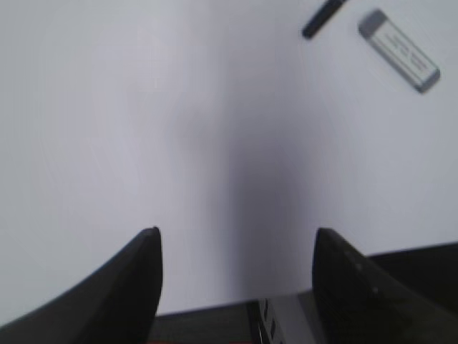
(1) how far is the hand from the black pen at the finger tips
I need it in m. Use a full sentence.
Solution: The gap from the gripper tips to the black pen is around 0.15 m.
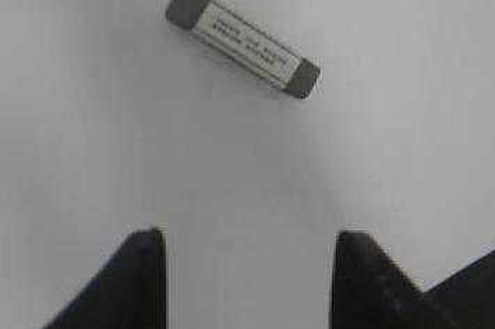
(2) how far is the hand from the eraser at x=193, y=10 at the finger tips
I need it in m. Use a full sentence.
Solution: The gap from the gripper tips to the eraser is around 0.16 m.
